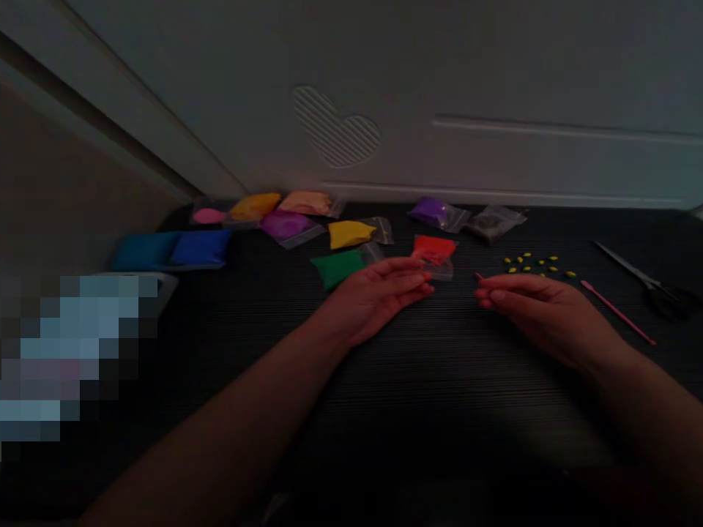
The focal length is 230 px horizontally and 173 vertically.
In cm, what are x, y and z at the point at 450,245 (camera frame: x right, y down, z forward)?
(11.9, -3.0, 26.6)

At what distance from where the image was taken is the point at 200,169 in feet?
1.152

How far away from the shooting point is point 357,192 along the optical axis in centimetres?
33.8

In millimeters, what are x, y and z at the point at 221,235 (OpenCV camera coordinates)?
(-144, -43, 338)

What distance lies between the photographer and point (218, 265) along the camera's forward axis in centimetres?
30.6

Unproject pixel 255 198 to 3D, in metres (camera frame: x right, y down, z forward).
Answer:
(-0.111, -0.106, 0.341)

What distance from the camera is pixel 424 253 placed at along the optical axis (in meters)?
0.265

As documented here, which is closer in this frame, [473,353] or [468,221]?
[473,353]

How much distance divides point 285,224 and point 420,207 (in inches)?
6.93

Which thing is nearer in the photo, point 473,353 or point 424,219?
point 473,353

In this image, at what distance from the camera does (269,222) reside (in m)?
0.344

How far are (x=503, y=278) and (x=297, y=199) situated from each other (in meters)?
0.285

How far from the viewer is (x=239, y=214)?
33.1 cm

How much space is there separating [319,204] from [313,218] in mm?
25

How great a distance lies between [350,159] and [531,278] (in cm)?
26.1

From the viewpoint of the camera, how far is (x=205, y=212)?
0.372 m

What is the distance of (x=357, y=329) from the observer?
0.671ft

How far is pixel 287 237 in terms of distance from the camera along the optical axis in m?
0.324

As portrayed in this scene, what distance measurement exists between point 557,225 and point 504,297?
0.222 metres

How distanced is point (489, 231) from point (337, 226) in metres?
0.196
